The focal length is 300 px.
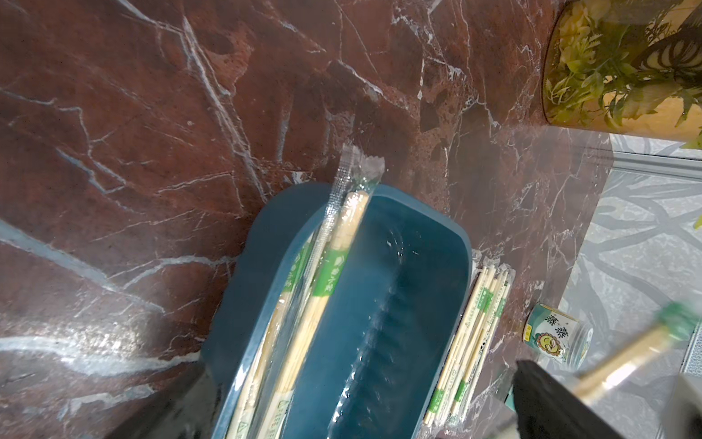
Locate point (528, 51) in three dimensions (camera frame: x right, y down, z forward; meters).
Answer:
(0.195, -0.173, 0.318)

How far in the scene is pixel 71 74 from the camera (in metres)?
0.12

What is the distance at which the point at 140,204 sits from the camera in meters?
0.14

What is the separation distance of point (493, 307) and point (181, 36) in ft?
1.41

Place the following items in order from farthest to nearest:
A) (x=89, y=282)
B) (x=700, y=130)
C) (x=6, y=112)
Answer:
1. (x=700, y=130)
2. (x=89, y=282)
3. (x=6, y=112)

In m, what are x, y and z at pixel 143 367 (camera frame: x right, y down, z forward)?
(-0.107, 0.071, 0.164)

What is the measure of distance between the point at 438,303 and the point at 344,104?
0.15 metres

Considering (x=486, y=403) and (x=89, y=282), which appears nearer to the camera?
(x=89, y=282)

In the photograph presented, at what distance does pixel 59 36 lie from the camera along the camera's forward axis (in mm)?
113

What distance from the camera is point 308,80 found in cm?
17.5

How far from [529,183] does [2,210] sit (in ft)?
1.57

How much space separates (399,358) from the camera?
0.25 meters

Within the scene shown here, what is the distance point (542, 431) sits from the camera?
7.8 centimetres

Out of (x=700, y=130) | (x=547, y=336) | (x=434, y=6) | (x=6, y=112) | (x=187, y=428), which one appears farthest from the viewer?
(x=547, y=336)

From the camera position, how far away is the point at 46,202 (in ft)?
0.41

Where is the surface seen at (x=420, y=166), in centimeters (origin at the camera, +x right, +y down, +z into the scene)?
(6.0, -4.3, 25.7)

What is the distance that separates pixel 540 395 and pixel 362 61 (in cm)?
18.6

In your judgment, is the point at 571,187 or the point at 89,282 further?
the point at 571,187

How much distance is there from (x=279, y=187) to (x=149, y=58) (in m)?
0.08

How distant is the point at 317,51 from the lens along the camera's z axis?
0.17 metres

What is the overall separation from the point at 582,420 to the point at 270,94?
17.3 cm

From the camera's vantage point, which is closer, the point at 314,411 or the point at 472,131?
the point at 314,411

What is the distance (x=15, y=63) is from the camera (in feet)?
0.36
